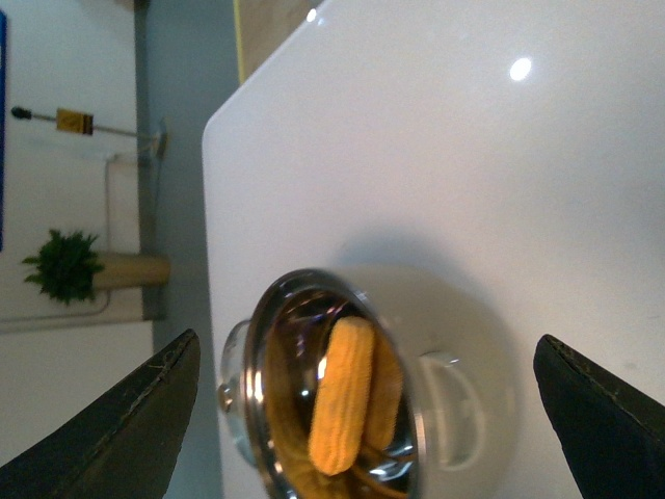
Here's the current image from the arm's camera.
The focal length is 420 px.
Query: Which would the camera see as farther away: the point at (613, 403) or the point at (553, 110)?
Result: The point at (553, 110).
Query: Which would the camera see as farther away: the point at (633, 422) or the point at (637, 313)?
Result: The point at (637, 313).
Query: Which would the camera see as farther away: the point at (311, 367) or the point at (613, 363)?
Result: The point at (311, 367).
Query: What distance separates the point at (534, 327) from the camera?
Result: Roughly 13.2 inches.
Query: Please give distance of the point at (613, 363) from the point at (311, 367).
Result: Roughly 10.7 inches.
